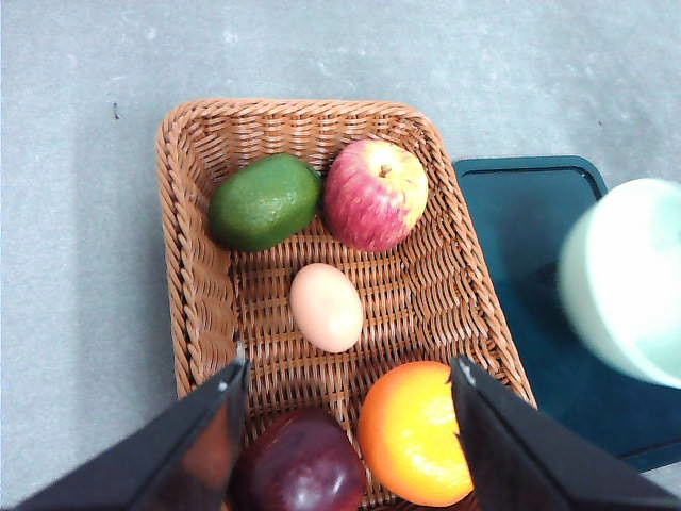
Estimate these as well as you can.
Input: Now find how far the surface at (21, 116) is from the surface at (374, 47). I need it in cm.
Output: 30.9
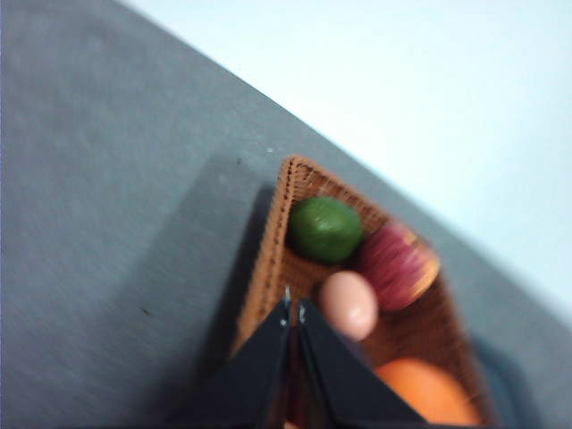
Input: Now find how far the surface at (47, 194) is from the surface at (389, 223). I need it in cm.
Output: 27.7
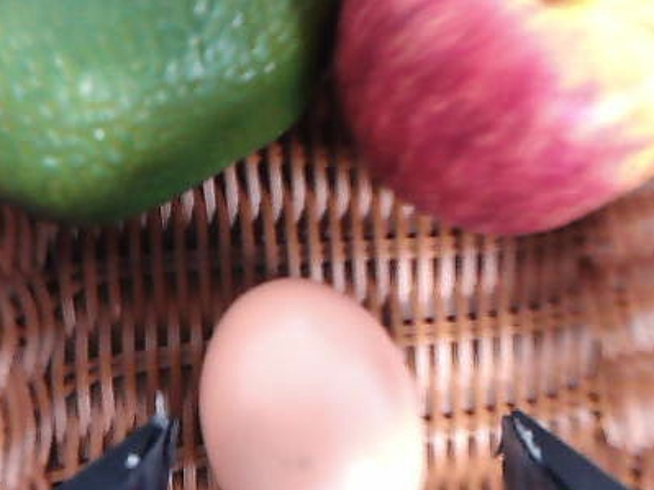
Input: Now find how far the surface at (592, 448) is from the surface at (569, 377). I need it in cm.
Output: 1.8
